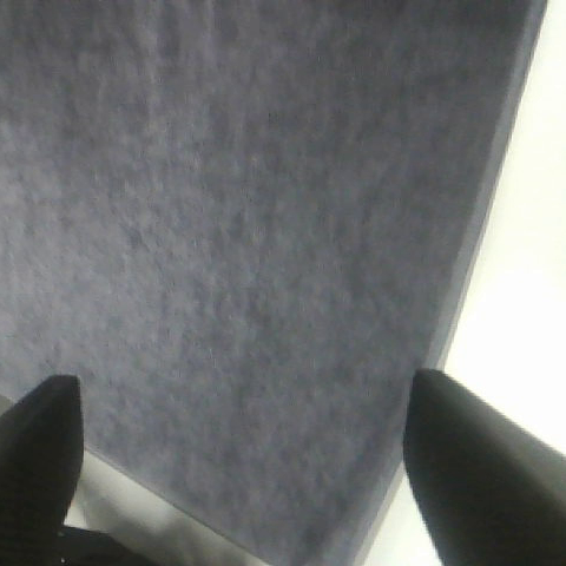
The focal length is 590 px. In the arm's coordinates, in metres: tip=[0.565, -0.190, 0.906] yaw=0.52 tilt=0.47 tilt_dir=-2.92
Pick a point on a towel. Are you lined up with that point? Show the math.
Towel: pixel (230, 235)
Spot straight below the gripper: (387, 264)
Gap right in the image ≈ -0.075 m
Gap up in the image ≈ 0.006 m
Image right, in the arm's axes = (cos(yaw), sin(yaw)) = (cos(0.52), sin(0.52)) = (0.868, 0.497)
Image up, in the arm's axes = (-sin(yaw), cos(yaw)) = (-0.497, 0.868)
Move = gap right × image right + gap up × image up = -0.075 × (0.868, 0.497) + 0.006 × (-0.497, 0.868) = (-0.068, -0.032) m
Goal = tip + move = (0.565, -0.190) + (-0.068, -0.032) = (0.497, -0.222) m
Length of the move = √((-0.068)² + (-0.032)²) = 0.075 m
Lined up (within 0.02 m)? 0.075 ≥ 0.02, so no
